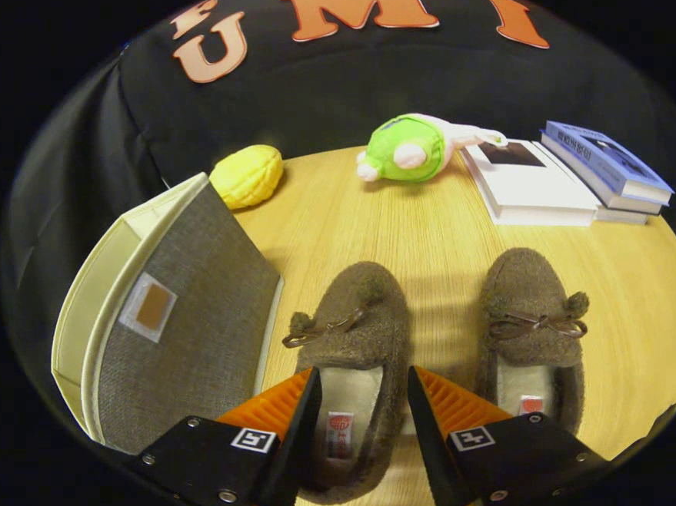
Quick one: depth of pixel x=344, y=160? 0.526 m.
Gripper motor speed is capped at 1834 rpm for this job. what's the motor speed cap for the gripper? The gripper motor speed is capped at 1834 rpm.
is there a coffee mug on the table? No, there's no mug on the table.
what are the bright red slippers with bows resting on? The slippers are brown, not red, and they're resting on a light wood surface.
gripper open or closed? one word Open
